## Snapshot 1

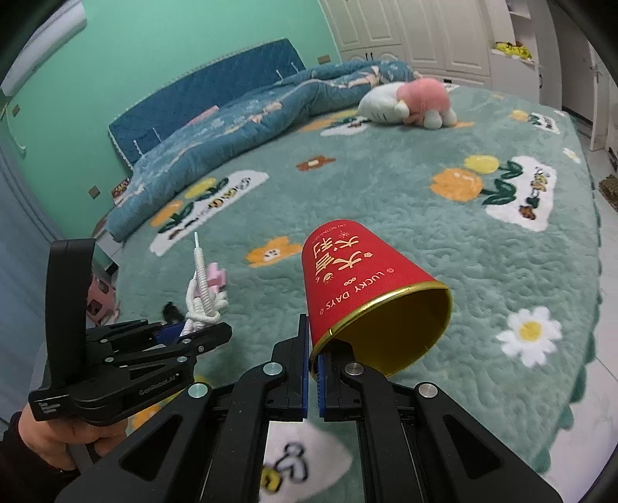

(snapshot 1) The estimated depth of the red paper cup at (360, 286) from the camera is 9 centimetres.
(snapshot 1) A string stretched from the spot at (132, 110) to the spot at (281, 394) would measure 210 centimetres.
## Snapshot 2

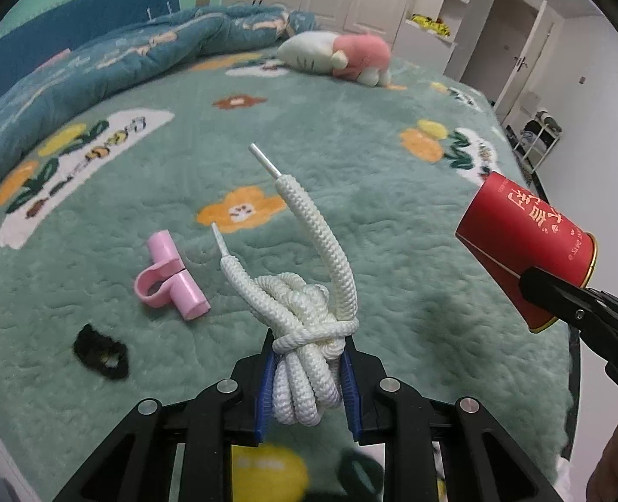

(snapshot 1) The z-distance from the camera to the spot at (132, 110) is 116 centimetres.
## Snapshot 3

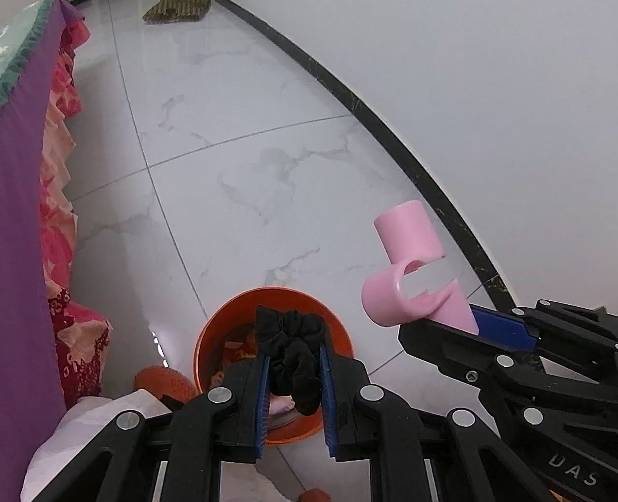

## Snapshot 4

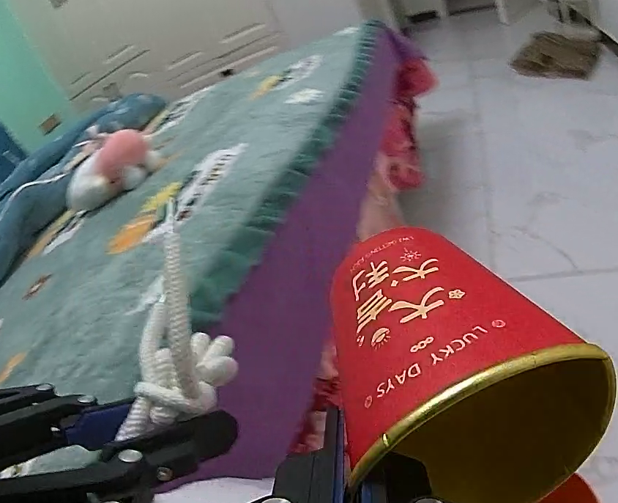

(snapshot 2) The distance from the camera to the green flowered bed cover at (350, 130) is 36 centimetres.
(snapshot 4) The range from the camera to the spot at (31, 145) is 251 centimetres.
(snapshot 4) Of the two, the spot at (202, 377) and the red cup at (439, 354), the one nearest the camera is the red cup at (439, 354).
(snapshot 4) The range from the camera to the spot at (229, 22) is 222 centimetres.
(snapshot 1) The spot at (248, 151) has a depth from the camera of 75 centimetres.
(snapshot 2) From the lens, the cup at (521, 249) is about 11 centimetres away.
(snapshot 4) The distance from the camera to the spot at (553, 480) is 11 centimetres.
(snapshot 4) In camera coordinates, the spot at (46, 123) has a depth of 263 centimetres.
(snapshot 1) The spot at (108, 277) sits 155 centimetres from the camera.
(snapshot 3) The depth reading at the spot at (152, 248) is 68 centimetres.
